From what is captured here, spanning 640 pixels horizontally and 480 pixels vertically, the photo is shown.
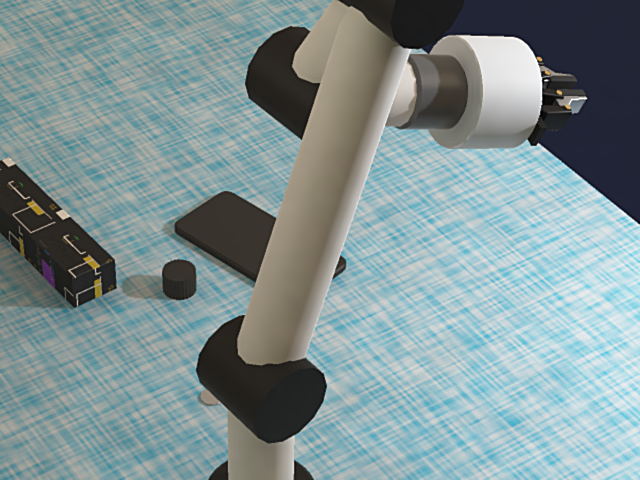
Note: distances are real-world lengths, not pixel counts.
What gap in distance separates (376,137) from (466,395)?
376 millimetres

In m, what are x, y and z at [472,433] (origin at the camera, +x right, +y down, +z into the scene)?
(0.124, 0.157, 1.583)

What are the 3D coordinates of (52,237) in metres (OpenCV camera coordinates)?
(-0.234, -0.002, 1.707)

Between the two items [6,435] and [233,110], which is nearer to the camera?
[6,435]

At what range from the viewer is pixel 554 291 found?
171.9cm

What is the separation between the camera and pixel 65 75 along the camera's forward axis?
195.4 cm

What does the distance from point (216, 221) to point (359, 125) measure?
496 millimetres

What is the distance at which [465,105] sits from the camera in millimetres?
1397

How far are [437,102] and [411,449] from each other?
0.323 metres

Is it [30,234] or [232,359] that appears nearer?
[232,359]

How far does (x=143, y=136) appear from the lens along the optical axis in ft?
6.165

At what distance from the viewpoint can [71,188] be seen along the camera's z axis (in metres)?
1.816

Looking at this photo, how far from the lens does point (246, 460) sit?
143.2 cm

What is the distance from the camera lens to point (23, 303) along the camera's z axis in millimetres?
1692

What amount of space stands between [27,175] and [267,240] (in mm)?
227

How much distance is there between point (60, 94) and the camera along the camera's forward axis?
1.929m
